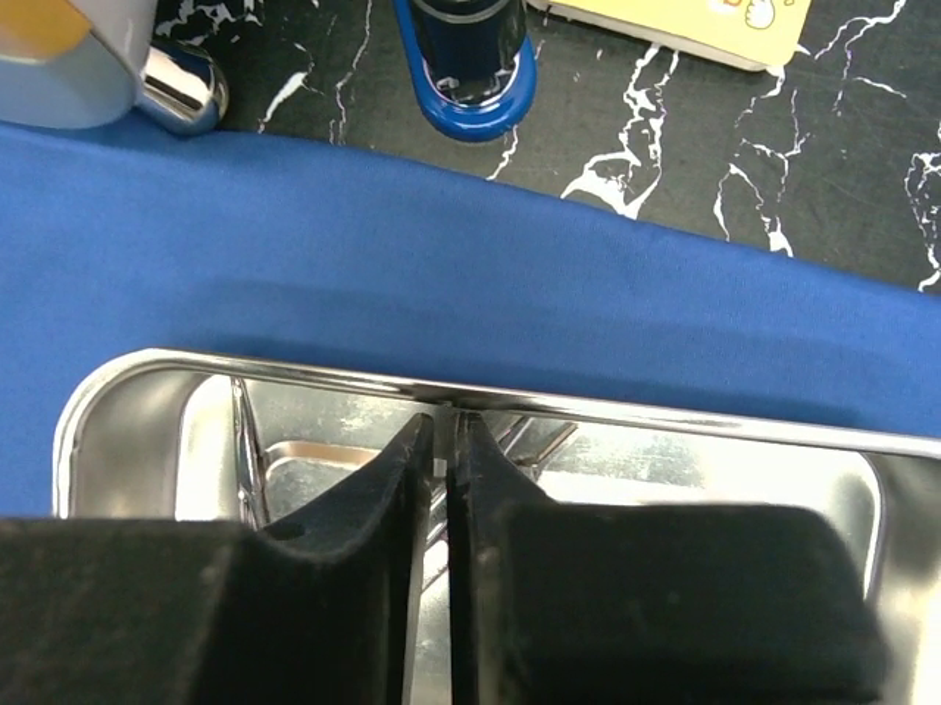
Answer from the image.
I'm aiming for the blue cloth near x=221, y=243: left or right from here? Left, I think.
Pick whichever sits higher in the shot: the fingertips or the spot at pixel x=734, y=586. In the shot, the fingertips appear higher than the spot at pixel x=734, y=586.
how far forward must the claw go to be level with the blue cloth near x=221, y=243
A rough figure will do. 6 centimeters in the pointing direction.
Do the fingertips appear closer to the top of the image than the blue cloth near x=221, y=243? No.
